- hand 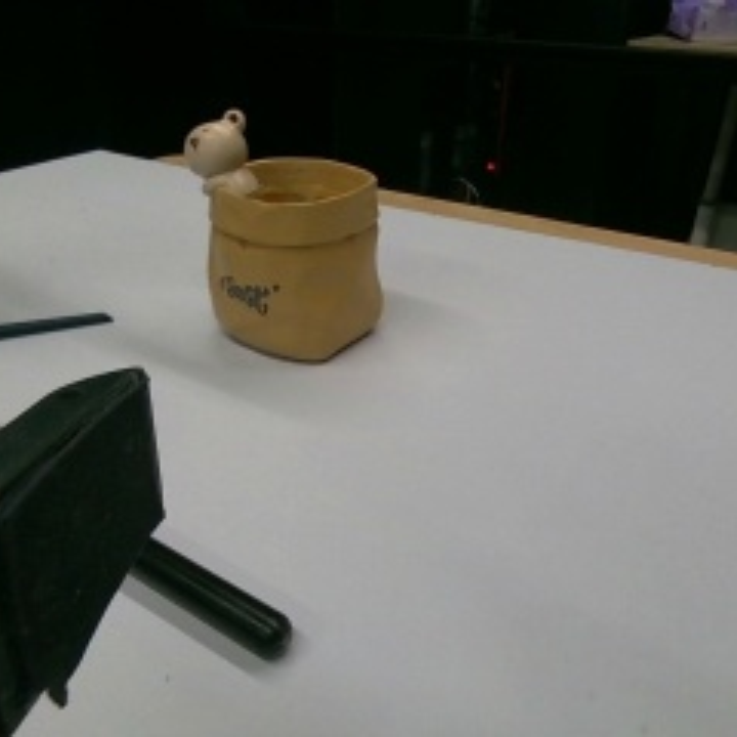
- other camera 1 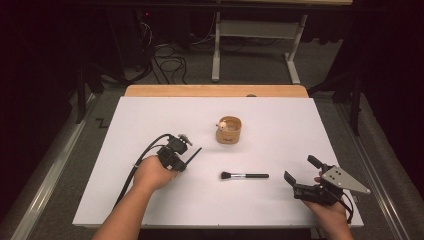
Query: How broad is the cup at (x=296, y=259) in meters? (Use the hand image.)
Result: 0.076 metres
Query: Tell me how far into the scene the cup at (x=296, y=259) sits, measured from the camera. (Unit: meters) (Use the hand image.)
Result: 0.285 metres
